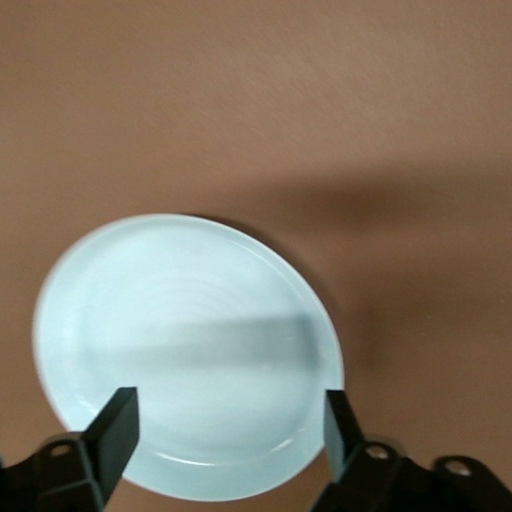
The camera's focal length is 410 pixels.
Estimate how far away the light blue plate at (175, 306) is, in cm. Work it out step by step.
Physical size ≈ 19.0 cm
Opposite edges: (66, 251), (311, 458)
Apparent size = √((311 - 66)² + (458 - 251)²) = 321 px
Depth = focal length · physical size / apparent size = 410 · 19.0 / 321 = 24.3 cm
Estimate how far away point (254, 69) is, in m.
0.209
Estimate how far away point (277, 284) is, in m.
0.233
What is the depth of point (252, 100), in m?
0.213
